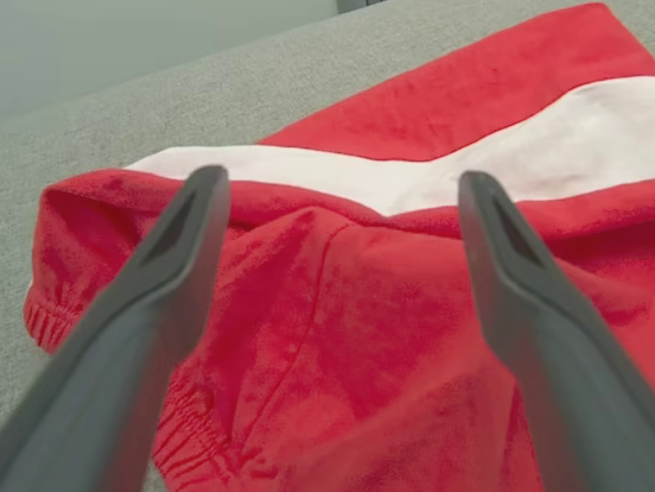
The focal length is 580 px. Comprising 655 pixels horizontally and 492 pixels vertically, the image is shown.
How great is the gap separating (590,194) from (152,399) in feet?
0.50

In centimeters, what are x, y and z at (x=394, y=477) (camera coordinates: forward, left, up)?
(12.9, -1.4, -4.8)

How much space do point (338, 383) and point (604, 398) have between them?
0.327 ft

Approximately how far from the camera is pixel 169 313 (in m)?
0.08

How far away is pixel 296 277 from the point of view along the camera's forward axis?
0.17m

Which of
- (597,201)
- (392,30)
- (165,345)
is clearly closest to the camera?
(165,345)

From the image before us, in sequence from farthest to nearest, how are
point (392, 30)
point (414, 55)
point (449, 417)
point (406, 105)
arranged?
1. point (392, 30)
2. point (414, 55)
3. point (406, 105)
4. point (449, 417)

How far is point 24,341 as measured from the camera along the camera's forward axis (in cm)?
22.7

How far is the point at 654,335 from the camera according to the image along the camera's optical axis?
0.15 metres

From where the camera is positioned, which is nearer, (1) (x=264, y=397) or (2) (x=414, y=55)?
(1) (x=264, y=397)

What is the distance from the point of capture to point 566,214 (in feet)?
0.58

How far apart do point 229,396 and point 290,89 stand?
194 mm

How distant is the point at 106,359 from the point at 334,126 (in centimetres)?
18.4

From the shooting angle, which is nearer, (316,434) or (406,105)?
(316,434)

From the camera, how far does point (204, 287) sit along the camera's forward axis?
0.297ft

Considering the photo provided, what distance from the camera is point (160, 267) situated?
8.4 cm

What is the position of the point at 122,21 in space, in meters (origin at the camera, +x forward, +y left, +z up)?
(0.659, 0.244, 0.265)

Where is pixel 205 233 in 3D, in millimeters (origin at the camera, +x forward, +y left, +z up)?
(91, 19, 2)

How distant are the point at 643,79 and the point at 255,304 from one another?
0.483 ft

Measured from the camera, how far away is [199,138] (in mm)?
296

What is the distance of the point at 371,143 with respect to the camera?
0.23 metres

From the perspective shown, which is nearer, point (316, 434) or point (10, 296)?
point (316, 434)

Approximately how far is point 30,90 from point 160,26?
0.17 metres
